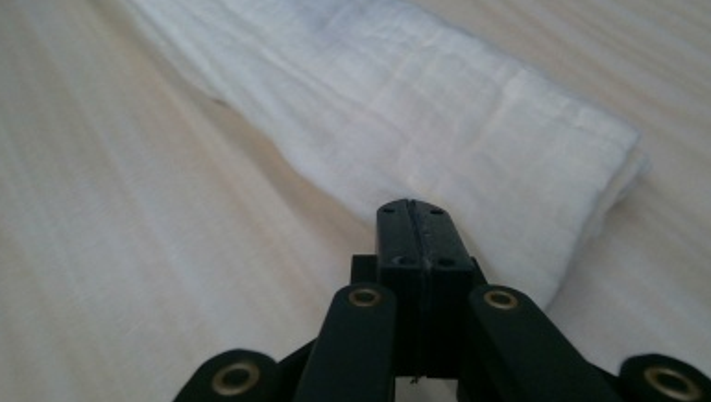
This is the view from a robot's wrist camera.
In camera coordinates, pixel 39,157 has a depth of 14.3 cm.
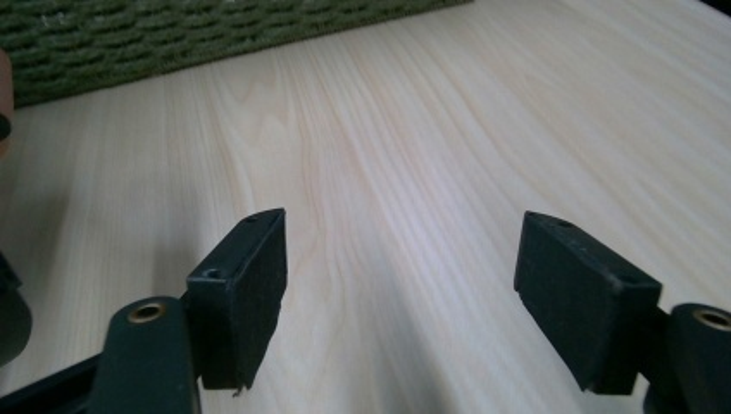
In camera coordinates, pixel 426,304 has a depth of 16.1 cm.
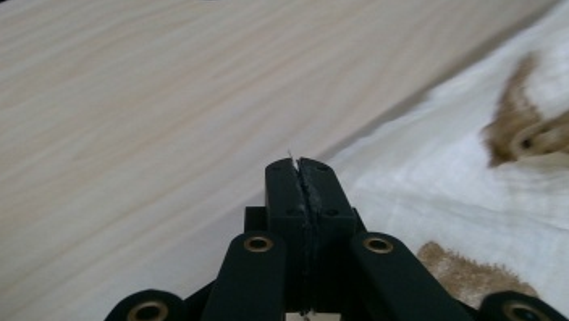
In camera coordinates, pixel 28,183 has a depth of 18.8 cm.
